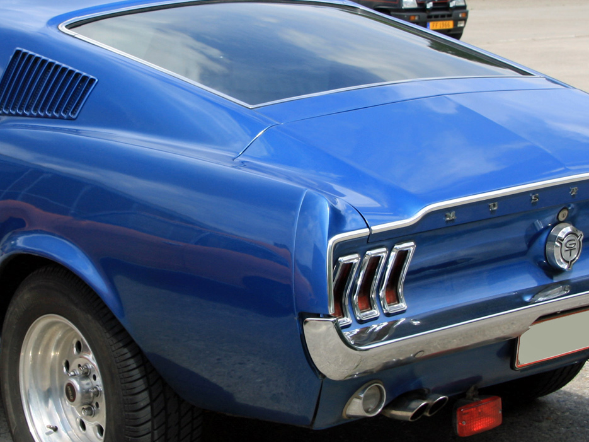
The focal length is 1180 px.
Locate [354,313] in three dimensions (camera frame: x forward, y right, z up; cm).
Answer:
(276, 14, -21)

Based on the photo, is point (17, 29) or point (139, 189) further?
point (17, 29)

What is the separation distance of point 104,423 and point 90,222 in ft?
1.89

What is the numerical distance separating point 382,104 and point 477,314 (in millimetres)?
750

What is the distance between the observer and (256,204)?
9.24ft

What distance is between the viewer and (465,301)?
2925 millimetres

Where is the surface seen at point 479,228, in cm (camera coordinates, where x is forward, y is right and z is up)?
(297, 46, -2)

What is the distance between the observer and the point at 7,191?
3.40 meters

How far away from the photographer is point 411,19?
21.0 metres

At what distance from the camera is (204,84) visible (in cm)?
335

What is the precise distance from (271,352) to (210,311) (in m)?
0.20

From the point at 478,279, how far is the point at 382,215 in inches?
14.0

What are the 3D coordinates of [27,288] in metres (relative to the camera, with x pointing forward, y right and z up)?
(3.33, -0.76, -0.19)

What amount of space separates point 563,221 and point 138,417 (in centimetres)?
122

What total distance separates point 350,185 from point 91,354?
935 mm

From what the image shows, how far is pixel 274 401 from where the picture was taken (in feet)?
9.42

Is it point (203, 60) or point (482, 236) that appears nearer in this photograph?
point (482, 236)

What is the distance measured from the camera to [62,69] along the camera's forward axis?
353 centimetres

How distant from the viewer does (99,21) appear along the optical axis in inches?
146

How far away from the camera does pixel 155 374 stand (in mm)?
3117
